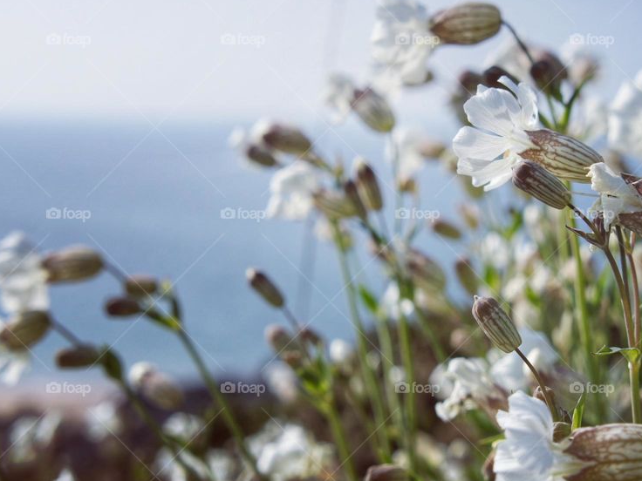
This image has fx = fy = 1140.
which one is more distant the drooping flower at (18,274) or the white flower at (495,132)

The drooping flower

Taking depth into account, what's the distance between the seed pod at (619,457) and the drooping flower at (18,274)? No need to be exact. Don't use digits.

Seven inches

